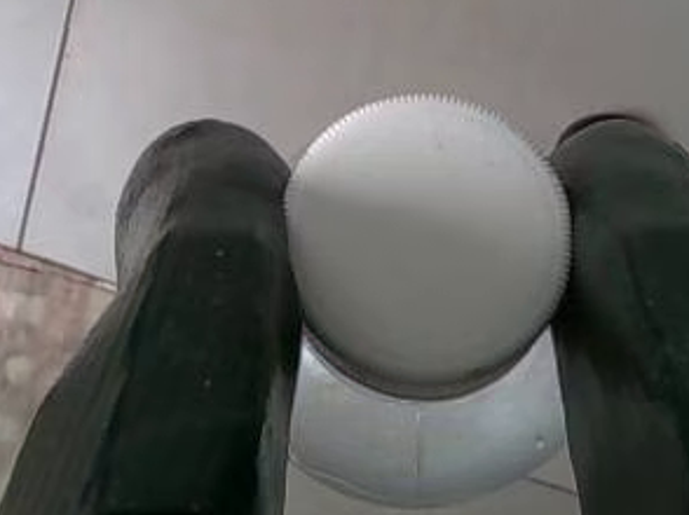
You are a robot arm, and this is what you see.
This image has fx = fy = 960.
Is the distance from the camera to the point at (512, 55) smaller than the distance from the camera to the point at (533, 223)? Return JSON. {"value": false}
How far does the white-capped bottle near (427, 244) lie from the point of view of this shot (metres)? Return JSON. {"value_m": 0.082}
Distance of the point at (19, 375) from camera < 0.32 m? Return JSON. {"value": false}
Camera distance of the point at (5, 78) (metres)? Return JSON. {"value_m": 0.702}
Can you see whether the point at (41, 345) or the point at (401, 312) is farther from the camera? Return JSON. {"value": "point at (41, 345)"}
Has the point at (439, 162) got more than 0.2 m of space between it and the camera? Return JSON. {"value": false}
